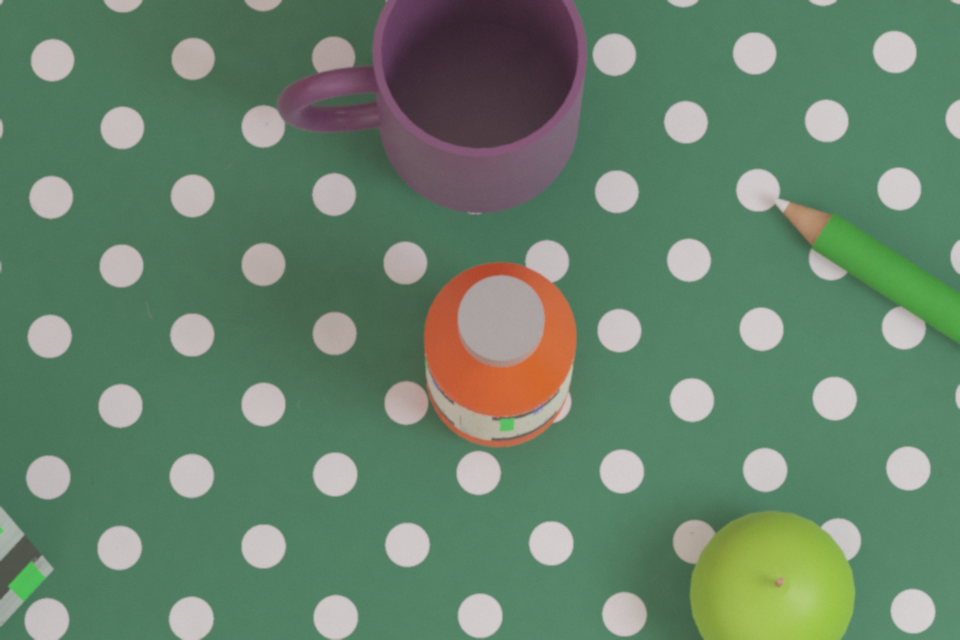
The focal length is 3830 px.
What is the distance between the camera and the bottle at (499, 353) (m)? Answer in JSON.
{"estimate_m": 1.32}
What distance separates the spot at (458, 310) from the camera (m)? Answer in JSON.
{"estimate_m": 1.34}
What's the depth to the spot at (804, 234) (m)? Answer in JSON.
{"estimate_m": 1.44}
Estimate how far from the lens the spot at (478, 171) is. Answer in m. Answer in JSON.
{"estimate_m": 1.38}
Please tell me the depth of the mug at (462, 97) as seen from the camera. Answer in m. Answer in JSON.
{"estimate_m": 1.45}
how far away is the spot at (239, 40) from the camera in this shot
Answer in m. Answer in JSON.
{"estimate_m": 1.46}
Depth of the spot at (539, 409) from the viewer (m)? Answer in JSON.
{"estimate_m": 1.37}
